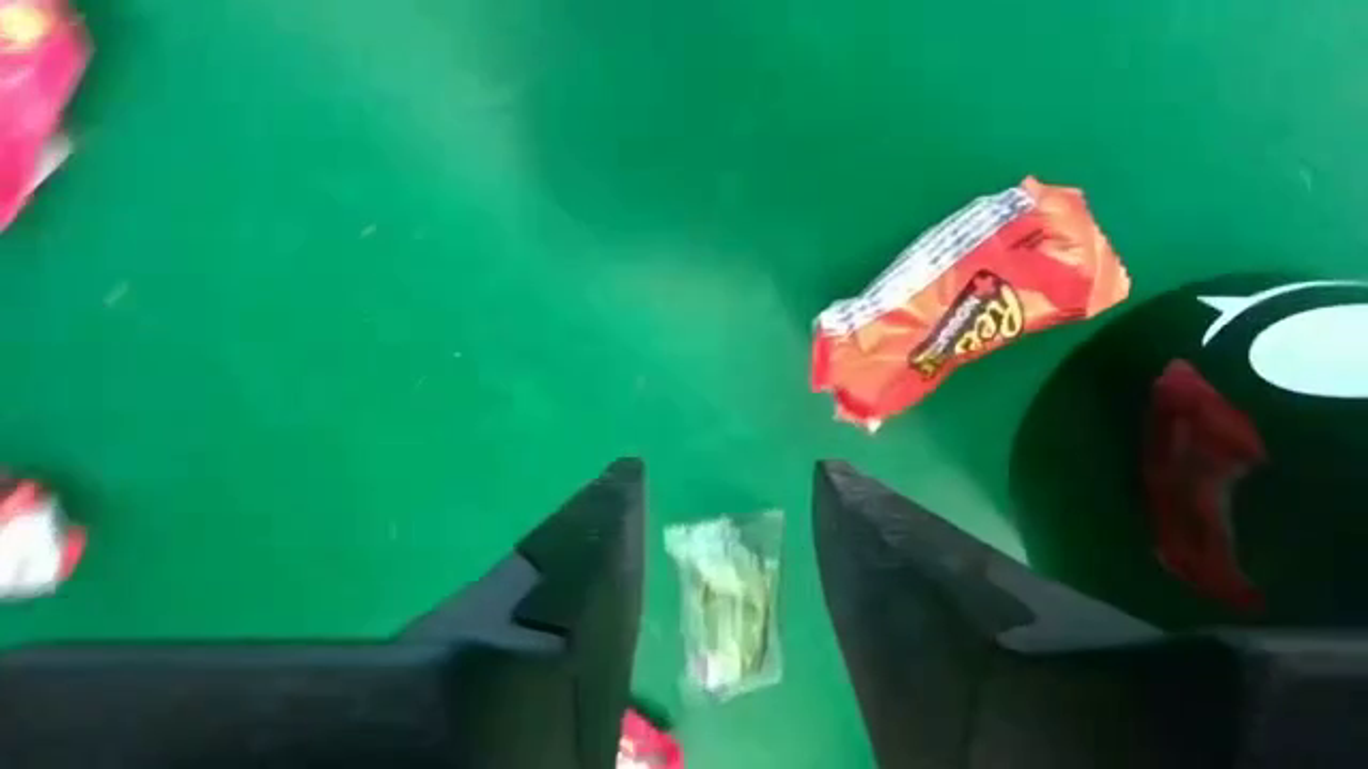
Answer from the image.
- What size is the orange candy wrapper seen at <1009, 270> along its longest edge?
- 7.4 cm.
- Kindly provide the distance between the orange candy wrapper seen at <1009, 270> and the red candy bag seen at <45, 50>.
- 23.8 cm.
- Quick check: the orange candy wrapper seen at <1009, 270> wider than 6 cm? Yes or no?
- No.
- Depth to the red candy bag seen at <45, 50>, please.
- 16.7 cm.
